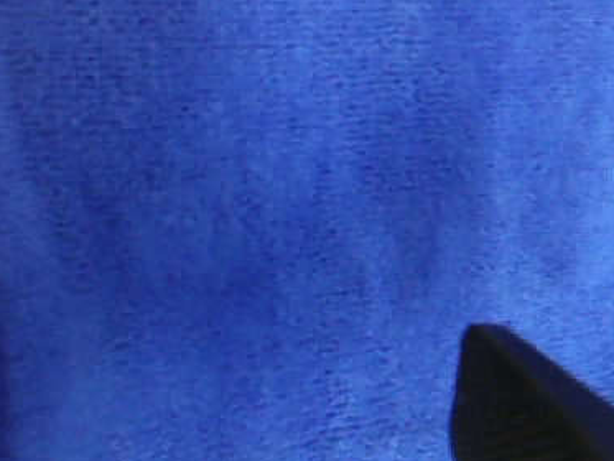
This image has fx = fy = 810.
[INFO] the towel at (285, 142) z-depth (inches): 4.8
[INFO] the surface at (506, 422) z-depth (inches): 4.2
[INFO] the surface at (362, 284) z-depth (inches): 5.3
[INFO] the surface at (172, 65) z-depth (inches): 4.4
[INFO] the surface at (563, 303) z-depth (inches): 6.2
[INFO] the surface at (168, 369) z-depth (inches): 4.7
